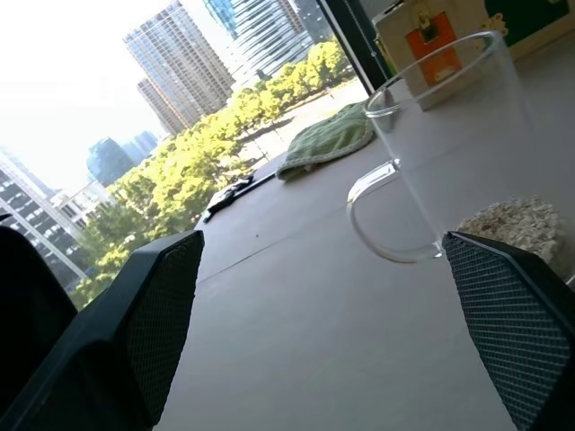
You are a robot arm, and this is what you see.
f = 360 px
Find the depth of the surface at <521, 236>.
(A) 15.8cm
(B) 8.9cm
(A) 15.8cm
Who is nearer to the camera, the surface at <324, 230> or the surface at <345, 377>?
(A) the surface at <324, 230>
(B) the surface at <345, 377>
(B) the surface at <345, 377>
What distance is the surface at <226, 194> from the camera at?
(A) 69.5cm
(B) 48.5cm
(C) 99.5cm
(A) 69.5cm
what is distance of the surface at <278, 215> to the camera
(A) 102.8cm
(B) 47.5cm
(B) 47.5cm
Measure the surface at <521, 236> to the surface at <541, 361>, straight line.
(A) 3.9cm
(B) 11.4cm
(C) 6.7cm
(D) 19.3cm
(B) 11.4cm
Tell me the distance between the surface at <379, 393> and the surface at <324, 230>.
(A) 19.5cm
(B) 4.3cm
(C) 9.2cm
(A) 19.5cm
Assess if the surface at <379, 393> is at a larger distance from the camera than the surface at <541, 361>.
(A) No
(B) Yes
(B) Yes
